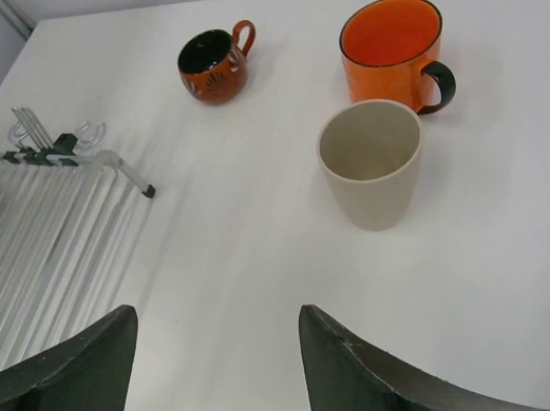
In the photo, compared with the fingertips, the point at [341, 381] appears lower.
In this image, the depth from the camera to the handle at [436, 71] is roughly 35.0 centimetres.
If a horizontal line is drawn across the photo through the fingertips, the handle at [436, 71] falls above it.
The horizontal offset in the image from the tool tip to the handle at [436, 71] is 18.4 centimetres right.
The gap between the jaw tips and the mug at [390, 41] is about 39.1 centimetres.
